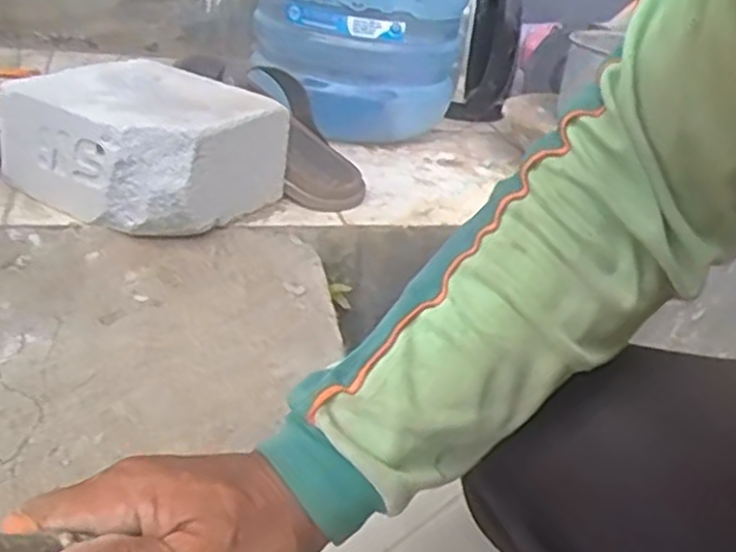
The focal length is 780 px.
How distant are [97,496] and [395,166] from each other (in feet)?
2.121

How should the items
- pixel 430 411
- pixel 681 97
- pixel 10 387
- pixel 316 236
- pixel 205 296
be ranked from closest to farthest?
pixel 681 97, pixel 430 411, pixel 10 387, pixel 205 296, pixel 316 236

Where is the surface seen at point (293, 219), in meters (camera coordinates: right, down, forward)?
(-0.070, -0.053, 0.736)

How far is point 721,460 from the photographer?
0.390 m

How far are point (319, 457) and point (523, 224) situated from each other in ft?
0.472

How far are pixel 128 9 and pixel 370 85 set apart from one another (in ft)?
1.469

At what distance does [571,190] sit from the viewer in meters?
0.366

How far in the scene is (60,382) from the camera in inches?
22.08

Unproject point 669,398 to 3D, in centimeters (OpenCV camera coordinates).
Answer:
(15.8, 6.4, 41.3)

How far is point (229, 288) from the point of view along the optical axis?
660 millimetres

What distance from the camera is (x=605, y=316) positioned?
0.377m

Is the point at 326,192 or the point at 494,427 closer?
the point at 494,427

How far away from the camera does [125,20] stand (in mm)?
1156

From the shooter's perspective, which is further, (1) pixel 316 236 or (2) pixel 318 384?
(1) pixel 316 236

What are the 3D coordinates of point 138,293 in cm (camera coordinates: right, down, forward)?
(-18.7, 1.4, 63.2)

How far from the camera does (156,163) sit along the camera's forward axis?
0.631m

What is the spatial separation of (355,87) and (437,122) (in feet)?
0.416

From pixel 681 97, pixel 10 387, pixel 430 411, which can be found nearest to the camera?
pixel 681 97

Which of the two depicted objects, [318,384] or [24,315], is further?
[24,315]

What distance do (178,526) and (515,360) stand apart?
16.5cm

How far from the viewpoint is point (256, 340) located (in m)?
0.630

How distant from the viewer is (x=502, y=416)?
1.236ft

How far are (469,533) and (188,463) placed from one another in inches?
10.36
